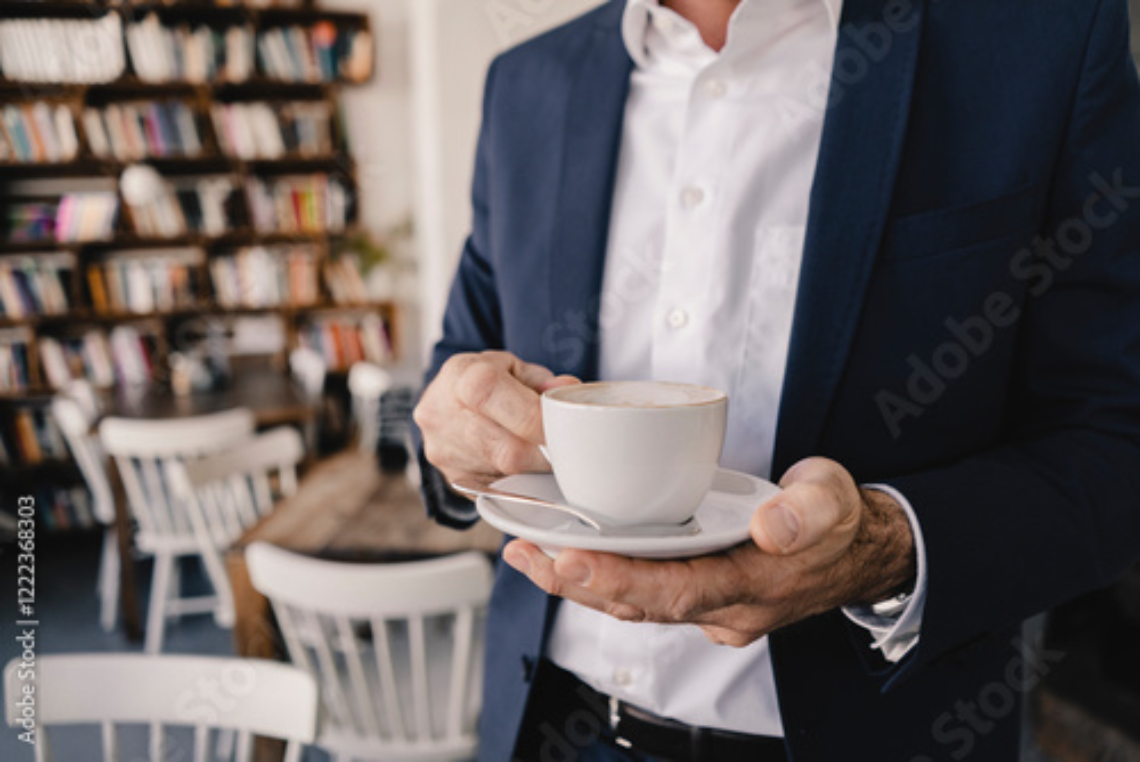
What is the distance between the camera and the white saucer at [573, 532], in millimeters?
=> About 471 mm.
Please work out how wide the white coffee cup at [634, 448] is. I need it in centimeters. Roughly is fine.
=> 8 cm or so.
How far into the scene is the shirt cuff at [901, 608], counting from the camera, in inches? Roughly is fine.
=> Depth: 21 in.
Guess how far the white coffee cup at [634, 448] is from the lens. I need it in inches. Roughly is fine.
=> That's 19 in.
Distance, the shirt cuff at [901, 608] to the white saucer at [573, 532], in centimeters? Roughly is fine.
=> Somewhere around 20 cm.
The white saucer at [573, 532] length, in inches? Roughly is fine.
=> Maybe 6 in.
